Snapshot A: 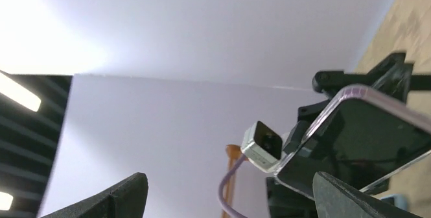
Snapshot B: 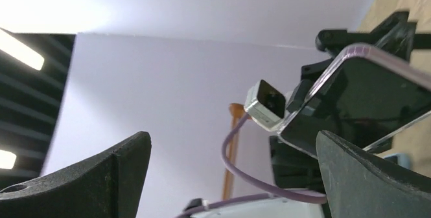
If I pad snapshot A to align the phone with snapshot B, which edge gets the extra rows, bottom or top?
bottom
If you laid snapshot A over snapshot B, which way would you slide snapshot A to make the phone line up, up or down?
up
